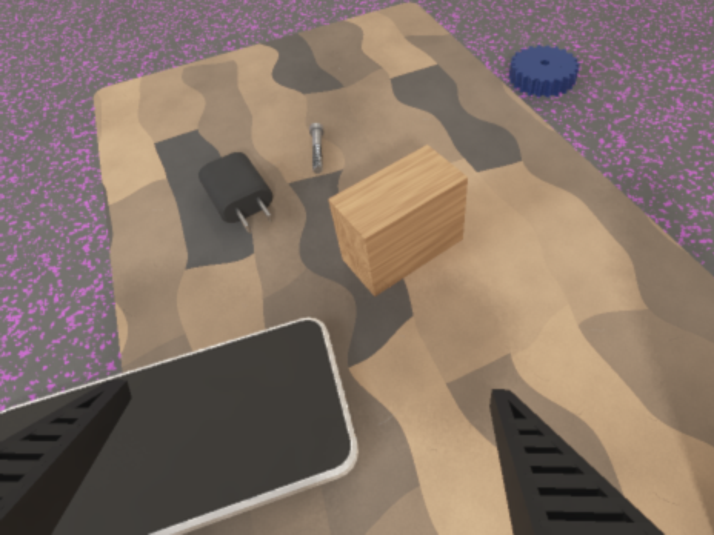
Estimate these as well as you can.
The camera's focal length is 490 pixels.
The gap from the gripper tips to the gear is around 27.9 centimetres.
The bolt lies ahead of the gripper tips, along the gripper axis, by 19.4 centimetres.
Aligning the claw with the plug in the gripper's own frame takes 6.5 centimetres left and 0.8 centimetres up.
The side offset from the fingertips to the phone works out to 5.0 centimetres left.
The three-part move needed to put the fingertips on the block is 2.5 centimetres right, 1.5 centimetres up and 9.2 centimetres forward.
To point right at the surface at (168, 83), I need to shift 15.1 centimetres left and 4.6 centimetres up.
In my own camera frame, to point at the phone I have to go down.
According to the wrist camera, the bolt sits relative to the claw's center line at 2.0 centimetres up.
